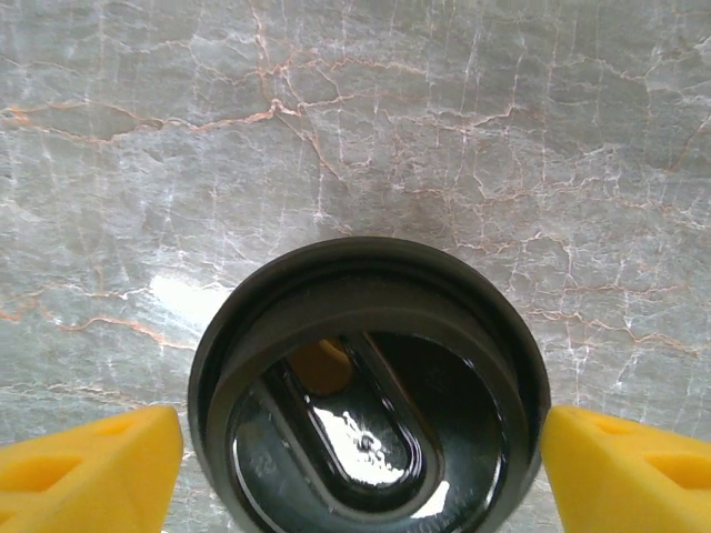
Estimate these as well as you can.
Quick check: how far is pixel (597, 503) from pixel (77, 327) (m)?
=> About 0.241 m.
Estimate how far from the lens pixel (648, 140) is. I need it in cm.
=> The camera is 19.2 cm from pixel (648, 140).
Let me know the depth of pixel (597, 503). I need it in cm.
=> 7.4 cm from the camera.
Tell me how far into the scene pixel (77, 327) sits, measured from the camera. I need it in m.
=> Around 0.224 m.
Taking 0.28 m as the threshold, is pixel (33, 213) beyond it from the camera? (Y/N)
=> N
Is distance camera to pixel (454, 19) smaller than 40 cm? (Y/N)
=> Y
